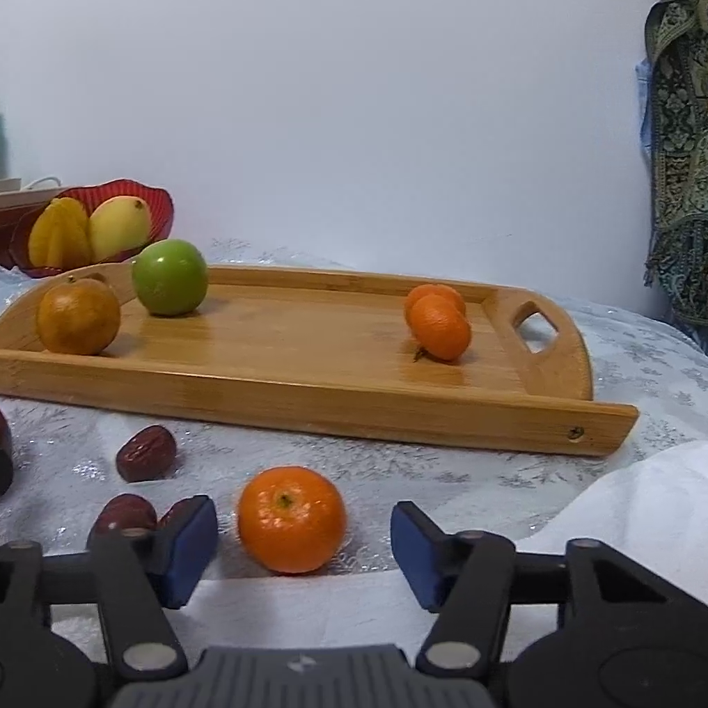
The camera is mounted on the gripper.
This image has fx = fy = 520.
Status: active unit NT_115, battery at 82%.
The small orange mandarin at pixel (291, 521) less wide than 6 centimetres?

Yep

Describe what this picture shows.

A robot gripper faces a table with a wooden tray and various fruits on and around it, in front of a plain pale wall.

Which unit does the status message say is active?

The active unit is NT_115.

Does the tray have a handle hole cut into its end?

Yes, it does.

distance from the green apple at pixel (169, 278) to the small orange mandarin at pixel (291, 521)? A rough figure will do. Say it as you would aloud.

Twenty-five centimetres

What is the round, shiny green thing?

A green apple.

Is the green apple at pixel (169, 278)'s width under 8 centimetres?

Yep

